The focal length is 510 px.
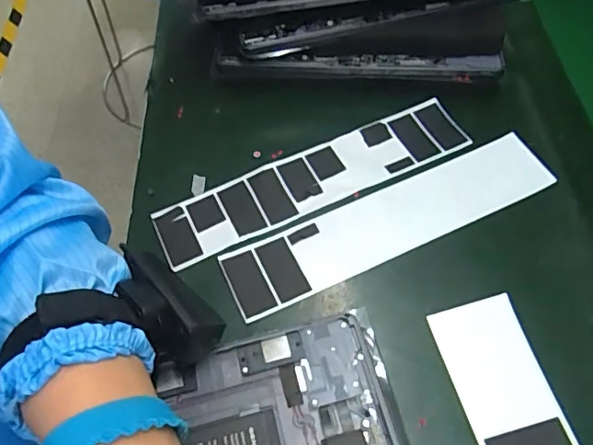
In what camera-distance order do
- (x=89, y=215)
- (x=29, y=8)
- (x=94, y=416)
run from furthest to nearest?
(x=29, y=8) → (x=89, y=215) → (x=94, y=416)

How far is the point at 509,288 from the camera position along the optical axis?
0.354 metres

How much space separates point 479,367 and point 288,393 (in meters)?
0.279

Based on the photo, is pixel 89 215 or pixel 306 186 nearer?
pixel 89 215

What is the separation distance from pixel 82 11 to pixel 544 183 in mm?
1760

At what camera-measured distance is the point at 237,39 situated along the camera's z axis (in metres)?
0.442

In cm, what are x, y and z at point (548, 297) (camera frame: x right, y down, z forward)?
(17.5, 5.2, 35.5)

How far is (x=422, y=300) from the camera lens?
0.357 m

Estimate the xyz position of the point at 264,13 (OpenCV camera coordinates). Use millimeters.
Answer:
(-27, -175, 428)

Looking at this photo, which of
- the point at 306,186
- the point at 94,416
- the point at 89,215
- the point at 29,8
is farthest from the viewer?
the point at 29,8

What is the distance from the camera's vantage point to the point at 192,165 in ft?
1.429

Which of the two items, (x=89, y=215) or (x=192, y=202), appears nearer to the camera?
(x=89, y=215)

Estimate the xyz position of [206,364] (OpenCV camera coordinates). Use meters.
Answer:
(-0.056, 0.088, 0.317)

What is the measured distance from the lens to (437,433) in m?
0.313

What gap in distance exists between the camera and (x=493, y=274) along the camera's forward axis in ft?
1.192

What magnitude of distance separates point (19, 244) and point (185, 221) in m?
0.141

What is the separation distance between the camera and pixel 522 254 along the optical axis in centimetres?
37.2

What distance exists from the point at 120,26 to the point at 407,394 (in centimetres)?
170.2

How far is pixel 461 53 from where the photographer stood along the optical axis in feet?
1.491

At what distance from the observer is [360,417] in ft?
0.969

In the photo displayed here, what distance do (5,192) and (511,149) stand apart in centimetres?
37.5

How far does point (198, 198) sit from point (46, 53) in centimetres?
149.3

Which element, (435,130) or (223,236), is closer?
(223,236)
